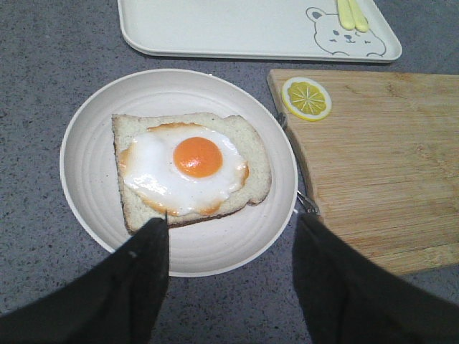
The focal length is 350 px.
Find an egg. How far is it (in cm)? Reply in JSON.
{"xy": [183, 168], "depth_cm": 29.2}
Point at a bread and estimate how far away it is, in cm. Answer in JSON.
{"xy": [126, 125], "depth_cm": 30.3}
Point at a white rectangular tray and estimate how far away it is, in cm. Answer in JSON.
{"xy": [234, 29], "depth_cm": 43.7}
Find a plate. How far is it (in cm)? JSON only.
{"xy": [214, 246], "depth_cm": 28.6}
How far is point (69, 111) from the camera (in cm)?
32.1
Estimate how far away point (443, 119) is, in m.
0.432
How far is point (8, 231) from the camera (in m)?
0.256
